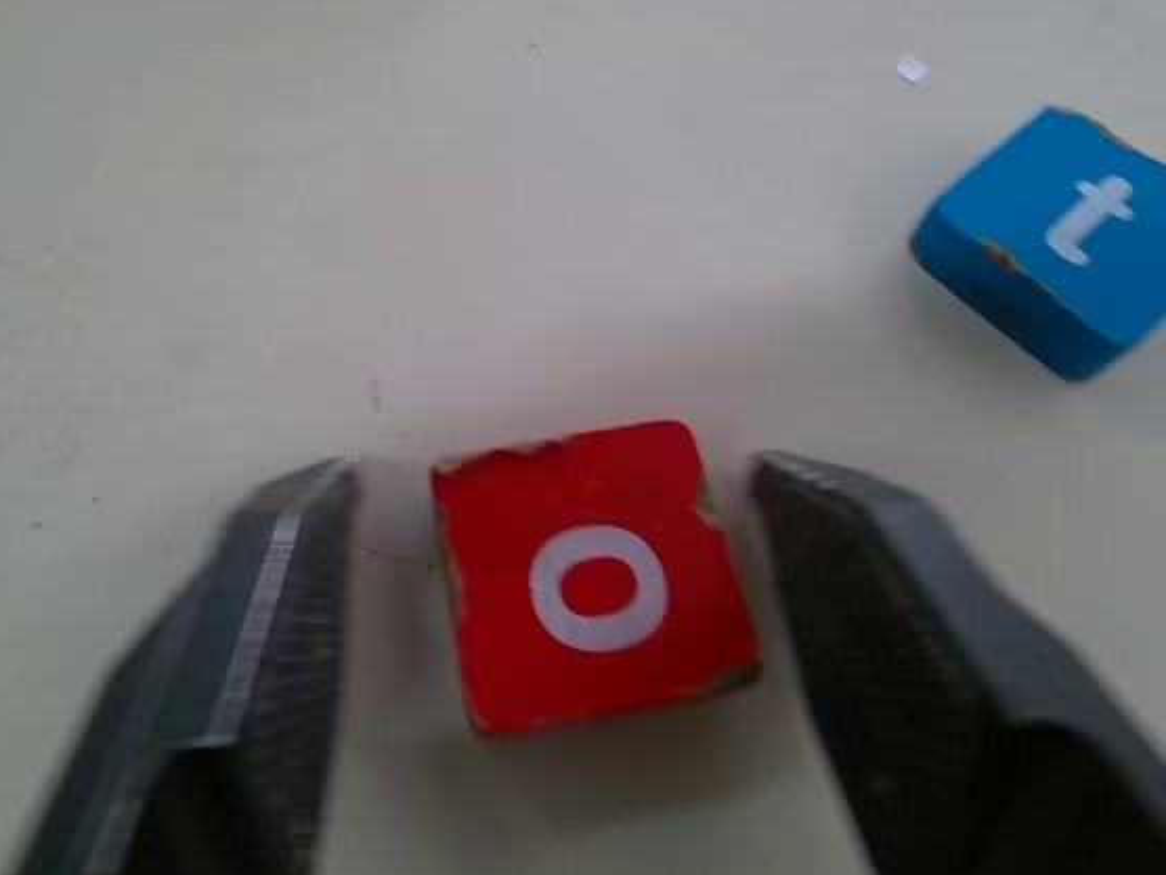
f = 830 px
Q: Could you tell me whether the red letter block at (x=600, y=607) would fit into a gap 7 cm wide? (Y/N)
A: Y.
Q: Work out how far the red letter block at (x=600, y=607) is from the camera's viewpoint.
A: 0.09 m.
